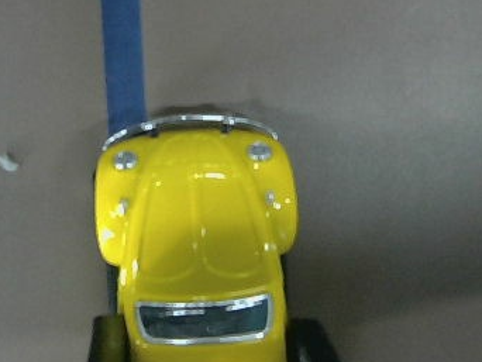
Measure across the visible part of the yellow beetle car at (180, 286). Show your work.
Actual span ≈ 3.6 cm
Endpoints: (117, 288), (282, 285)
Span in pixels = √((282 − 117)² + (288 − 285)²) = 165 px
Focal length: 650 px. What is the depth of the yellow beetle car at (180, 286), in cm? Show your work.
Distance = focal length × actual span ÷ span in pixels = 650 × 3.6 ÷ 165 = 14.2 cm
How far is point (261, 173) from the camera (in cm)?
15.2
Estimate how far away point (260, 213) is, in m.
0.15
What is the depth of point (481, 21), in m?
0.17
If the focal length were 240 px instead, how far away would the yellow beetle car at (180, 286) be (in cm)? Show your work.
Distance = focal length × actual span ÷ span in pixels = 240 × 3.6 ÷ 165 = 5.2 cm
